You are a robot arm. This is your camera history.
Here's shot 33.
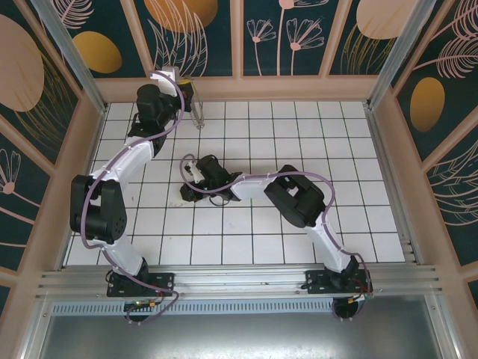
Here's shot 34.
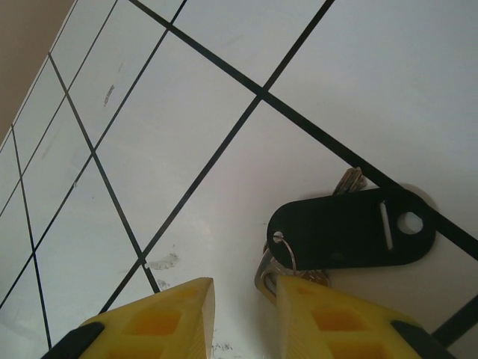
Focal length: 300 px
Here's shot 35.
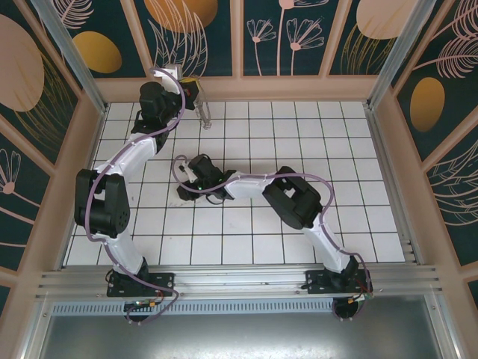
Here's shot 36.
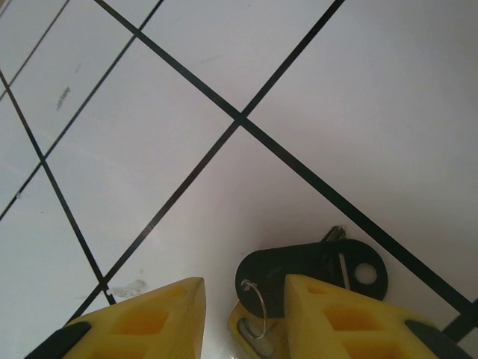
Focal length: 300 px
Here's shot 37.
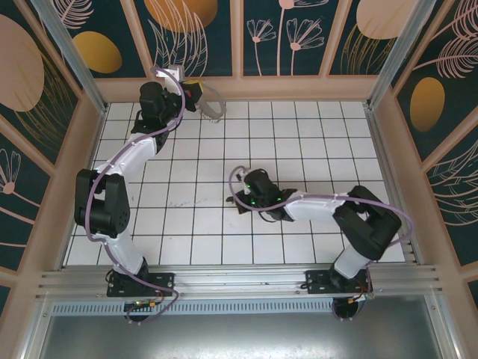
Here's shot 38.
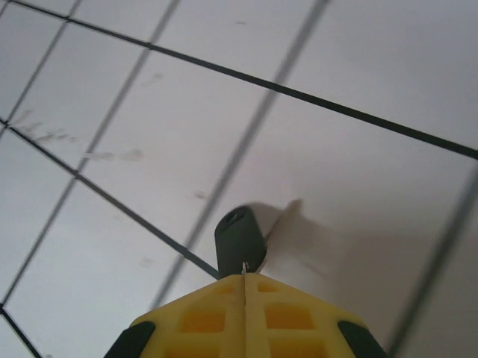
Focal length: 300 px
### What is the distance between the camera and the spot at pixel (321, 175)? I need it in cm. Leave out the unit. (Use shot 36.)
10.5

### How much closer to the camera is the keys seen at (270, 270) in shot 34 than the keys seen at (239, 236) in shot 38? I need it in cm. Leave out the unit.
3.3

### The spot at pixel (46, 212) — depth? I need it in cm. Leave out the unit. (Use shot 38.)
19.8

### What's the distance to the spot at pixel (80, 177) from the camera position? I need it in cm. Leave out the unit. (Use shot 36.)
16.6

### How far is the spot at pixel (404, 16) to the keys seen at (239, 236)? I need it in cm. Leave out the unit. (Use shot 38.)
13.3

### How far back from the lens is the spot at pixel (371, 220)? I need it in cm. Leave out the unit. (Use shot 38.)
12.7

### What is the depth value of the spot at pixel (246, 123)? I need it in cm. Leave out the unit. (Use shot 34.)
12.8

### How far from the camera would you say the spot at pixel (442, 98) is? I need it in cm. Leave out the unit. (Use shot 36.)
9.3

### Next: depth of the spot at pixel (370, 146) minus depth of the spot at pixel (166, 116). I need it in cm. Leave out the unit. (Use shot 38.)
-4.6

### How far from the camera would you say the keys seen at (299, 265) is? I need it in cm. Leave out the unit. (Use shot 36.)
9.6

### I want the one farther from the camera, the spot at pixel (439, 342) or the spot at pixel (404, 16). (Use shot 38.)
spot at pixel (404, 16)

